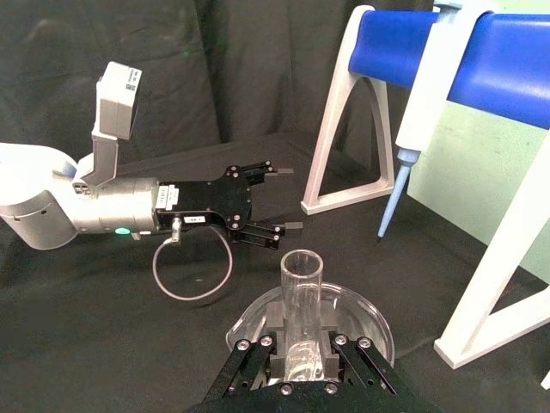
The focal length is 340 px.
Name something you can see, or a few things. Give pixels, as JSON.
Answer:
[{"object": "test tube", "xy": [301, 298]}]

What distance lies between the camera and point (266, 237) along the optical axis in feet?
1.144

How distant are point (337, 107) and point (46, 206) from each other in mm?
357

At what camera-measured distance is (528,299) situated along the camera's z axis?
35.4cm

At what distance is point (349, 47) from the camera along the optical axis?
0.425 metres

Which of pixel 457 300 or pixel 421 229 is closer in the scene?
pixel 457 300

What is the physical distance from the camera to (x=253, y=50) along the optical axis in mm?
719

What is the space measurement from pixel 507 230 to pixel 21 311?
49.7cm

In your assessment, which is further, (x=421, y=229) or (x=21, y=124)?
(x=21, y=124)

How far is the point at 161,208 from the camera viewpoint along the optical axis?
0.339 metres

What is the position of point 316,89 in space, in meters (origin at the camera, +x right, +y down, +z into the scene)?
(0.100, -0.277, 0.798)

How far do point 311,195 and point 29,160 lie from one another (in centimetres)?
35.5

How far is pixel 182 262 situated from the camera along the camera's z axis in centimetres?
44.2

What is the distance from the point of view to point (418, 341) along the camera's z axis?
0.340 metres

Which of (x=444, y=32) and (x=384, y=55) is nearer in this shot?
(x=444, y=32)

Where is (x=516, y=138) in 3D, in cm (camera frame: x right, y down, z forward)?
(48.0, -13.6, 66.6)

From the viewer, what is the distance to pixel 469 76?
0.280 metres

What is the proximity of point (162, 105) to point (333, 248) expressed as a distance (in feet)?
1.548
